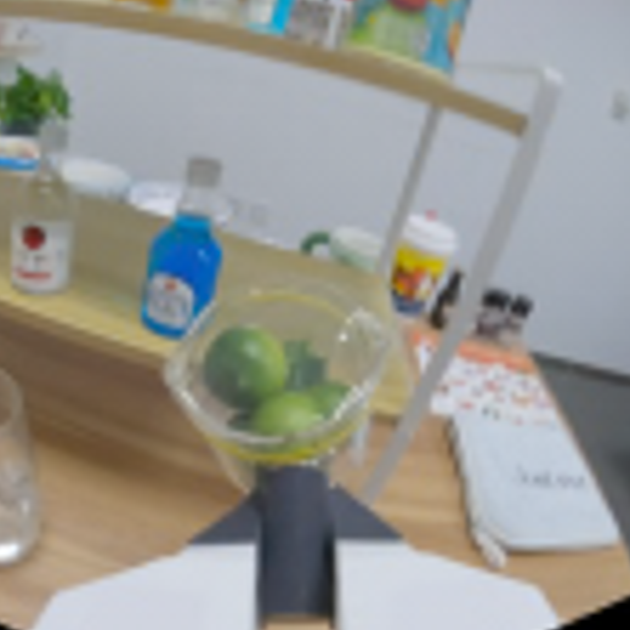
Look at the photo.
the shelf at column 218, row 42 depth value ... 18 cm.
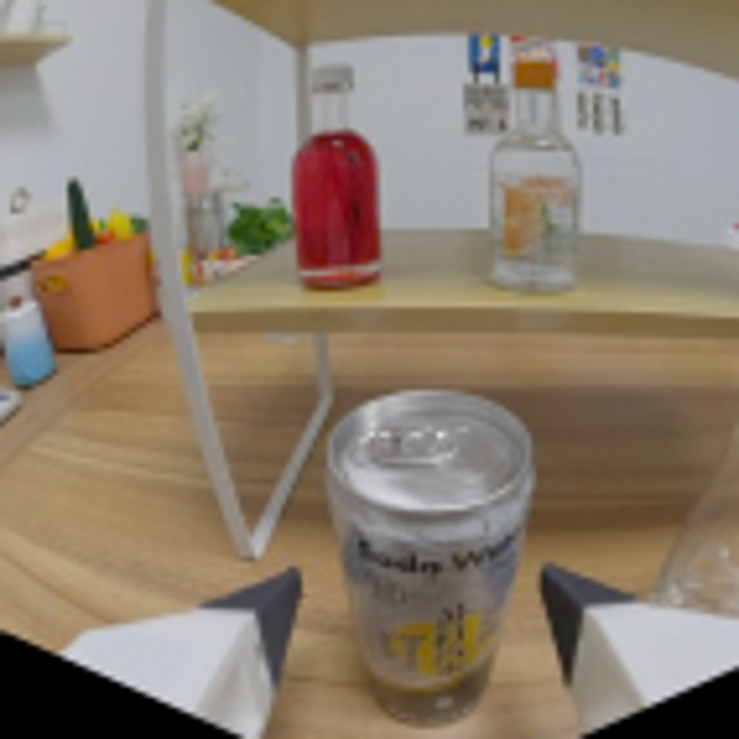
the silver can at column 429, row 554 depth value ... 10 cm.
